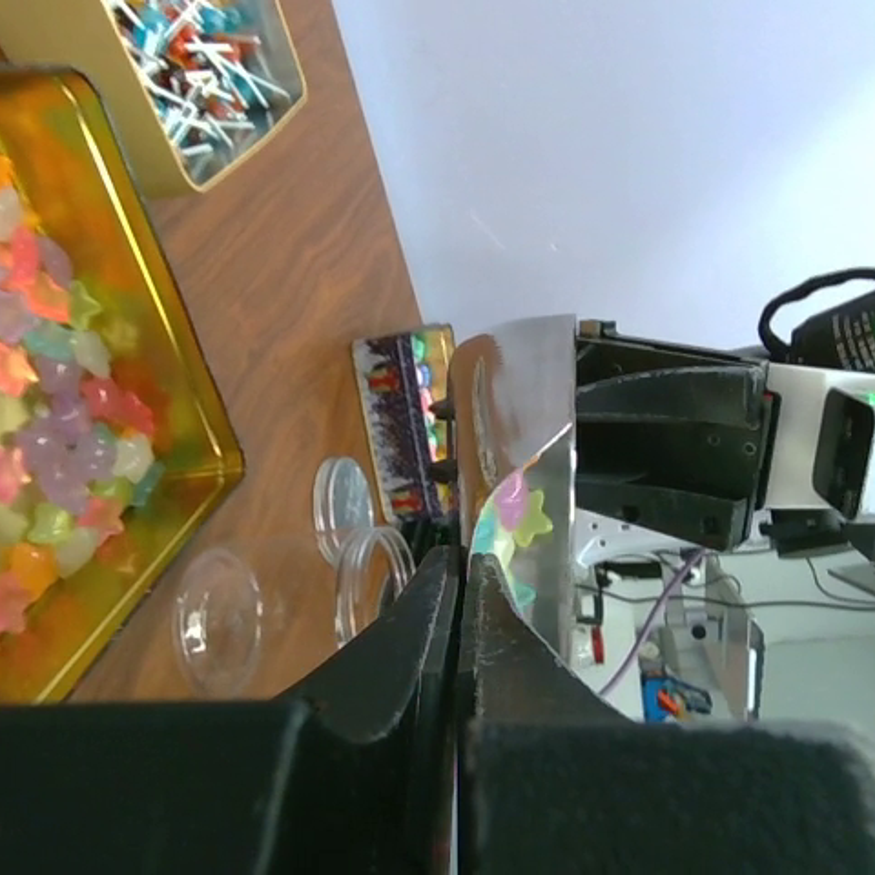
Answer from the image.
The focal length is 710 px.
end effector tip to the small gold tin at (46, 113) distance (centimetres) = 24
